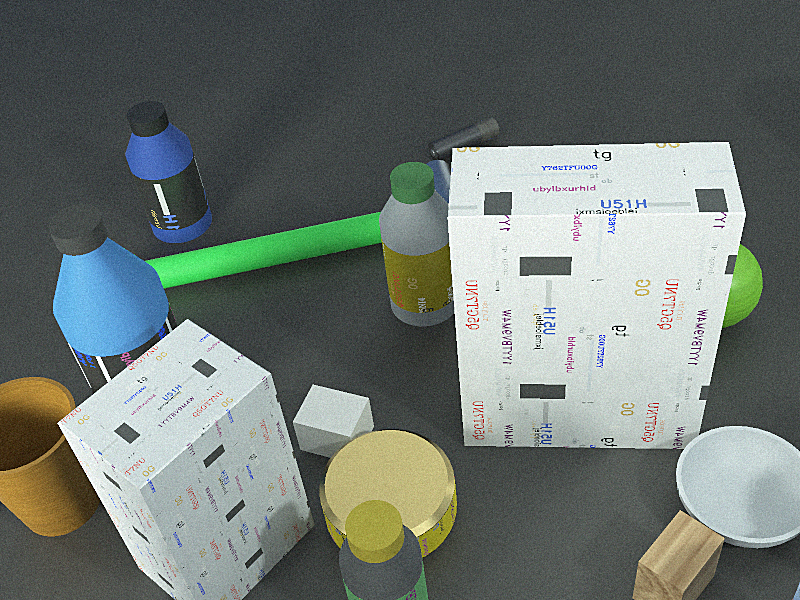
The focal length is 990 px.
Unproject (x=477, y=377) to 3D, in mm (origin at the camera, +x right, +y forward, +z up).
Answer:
(48, 617, -48)

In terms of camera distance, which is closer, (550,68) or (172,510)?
(172,510)

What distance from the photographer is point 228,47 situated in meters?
1.052

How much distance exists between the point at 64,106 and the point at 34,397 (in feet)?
1.502

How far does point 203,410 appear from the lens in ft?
1.686

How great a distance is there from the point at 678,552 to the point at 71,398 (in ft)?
1.228

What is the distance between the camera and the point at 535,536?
0.619 metres

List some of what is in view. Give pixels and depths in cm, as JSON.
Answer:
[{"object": "battery", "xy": [464, 138], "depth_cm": 88.1}, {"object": "can", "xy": [394, 480], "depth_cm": 61.6}]

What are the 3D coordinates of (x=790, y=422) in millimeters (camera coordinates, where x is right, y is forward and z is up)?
(260, 661, -82)

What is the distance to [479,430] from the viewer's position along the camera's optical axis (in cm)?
65.6

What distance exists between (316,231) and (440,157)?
5.81 inches

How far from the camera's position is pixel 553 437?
0.655 meters

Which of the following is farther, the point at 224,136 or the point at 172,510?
the point at 224,136

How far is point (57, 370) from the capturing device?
753 mm

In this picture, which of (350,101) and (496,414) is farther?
(350,101)

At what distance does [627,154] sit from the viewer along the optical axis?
1.787ft

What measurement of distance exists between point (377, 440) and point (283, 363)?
130 millimetres

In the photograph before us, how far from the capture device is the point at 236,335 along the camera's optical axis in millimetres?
761
